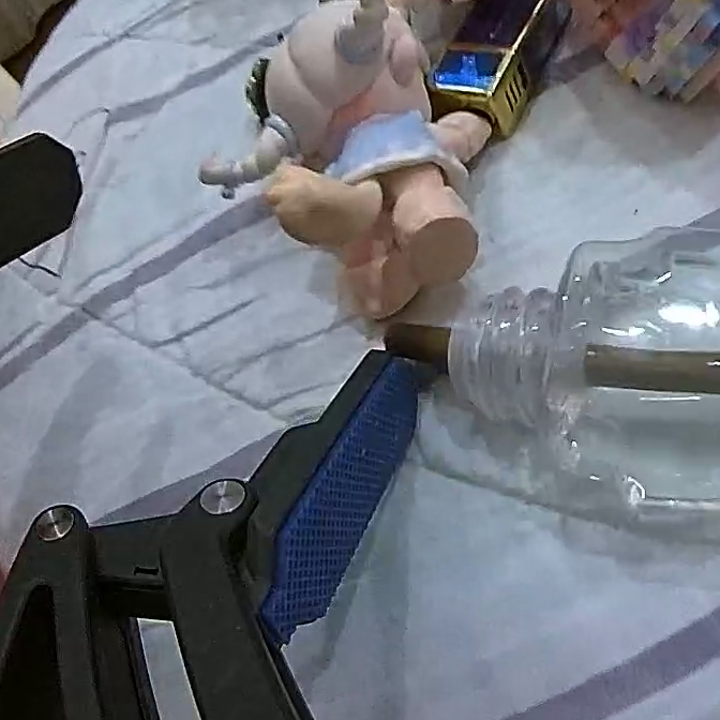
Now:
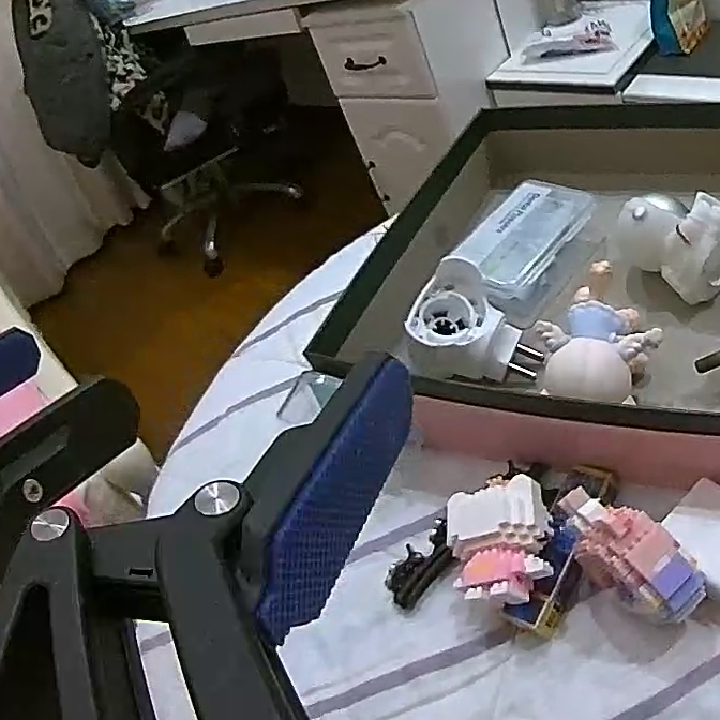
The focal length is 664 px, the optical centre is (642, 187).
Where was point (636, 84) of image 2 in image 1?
out of view
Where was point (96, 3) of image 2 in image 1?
out of view
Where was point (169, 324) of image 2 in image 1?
hidden
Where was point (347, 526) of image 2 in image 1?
on the gripper
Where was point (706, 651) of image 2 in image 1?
out of view
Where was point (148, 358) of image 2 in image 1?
hidden
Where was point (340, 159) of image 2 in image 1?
out of view
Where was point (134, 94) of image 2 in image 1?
out of view
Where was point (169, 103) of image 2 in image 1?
out of view
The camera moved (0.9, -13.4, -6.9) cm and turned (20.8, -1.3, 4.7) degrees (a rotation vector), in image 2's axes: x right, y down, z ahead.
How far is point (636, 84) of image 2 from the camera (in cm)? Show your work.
Match in image 1: out of view, so can't triangulate
Depth by eye ≈ 126.0 cm
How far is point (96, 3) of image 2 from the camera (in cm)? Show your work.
Match in image 1: out of view, so can't triangulate
Depth by eye ≈ 134.8 cm
